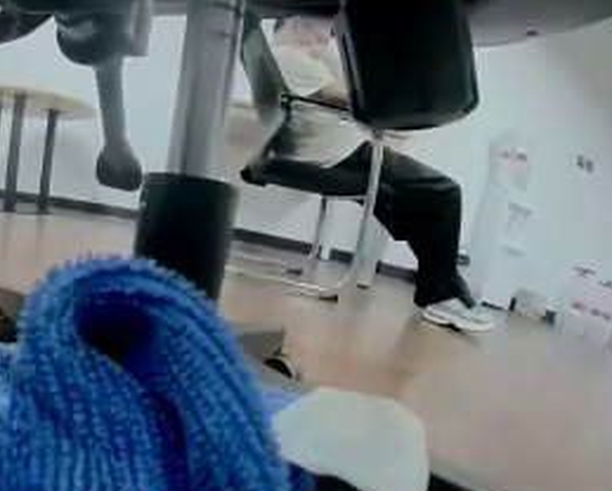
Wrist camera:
* **direct distance the surface at [374, 180]–the surface at [320, 105]:** 0.3 meters
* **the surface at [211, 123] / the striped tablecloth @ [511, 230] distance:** not found
